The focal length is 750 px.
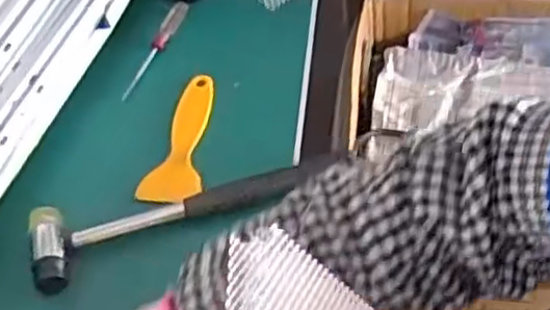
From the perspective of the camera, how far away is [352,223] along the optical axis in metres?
0.42

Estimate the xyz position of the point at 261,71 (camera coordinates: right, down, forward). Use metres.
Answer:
(-0.013, -0.082, 0.733)

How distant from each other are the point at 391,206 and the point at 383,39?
560 mm

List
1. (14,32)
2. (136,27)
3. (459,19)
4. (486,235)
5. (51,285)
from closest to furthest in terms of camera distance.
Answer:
(486,235), (51,285), (14,32), (136,27), (459,19)

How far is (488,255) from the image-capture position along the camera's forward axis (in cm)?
39.1

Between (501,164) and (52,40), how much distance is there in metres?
0.41

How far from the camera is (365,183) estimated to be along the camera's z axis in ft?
1.41

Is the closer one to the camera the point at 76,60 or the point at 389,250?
the point at 389,250

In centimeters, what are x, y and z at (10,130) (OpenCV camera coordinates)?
(-18.9, -1.8, 54.8)

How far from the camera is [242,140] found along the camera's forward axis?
2.551 feet

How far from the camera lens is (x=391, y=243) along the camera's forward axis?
406 mm

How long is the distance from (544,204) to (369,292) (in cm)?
10.5

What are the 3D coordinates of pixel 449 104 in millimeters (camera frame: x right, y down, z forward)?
(194, -56, 825)

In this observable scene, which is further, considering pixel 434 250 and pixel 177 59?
pixel 177 59

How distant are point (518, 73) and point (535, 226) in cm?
49.5

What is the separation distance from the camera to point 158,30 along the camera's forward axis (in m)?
0.70

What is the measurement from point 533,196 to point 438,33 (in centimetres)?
55.4

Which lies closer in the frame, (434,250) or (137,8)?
(434,250)

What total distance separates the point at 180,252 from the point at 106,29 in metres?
0.21

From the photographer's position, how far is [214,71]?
73.0 cm

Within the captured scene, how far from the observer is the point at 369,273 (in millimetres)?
412

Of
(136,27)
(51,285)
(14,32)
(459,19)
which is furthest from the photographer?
(459,19)

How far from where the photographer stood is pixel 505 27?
2.853ft
